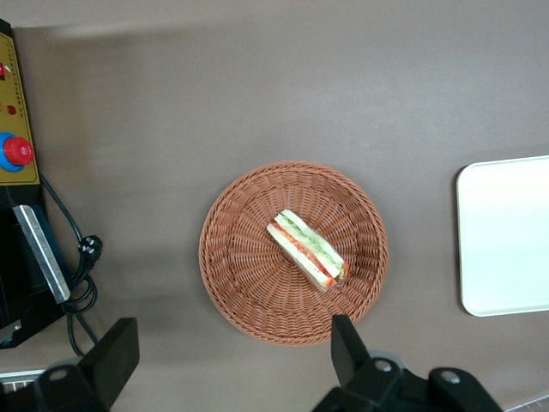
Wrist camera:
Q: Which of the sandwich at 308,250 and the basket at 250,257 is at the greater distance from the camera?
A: basket
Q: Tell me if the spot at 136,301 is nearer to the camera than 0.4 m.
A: no
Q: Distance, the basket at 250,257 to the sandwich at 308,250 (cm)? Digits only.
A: 12.3
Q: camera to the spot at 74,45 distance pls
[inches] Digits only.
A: 21.2
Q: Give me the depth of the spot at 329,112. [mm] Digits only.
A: 545
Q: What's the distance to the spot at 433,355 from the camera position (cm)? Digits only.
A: 59.1
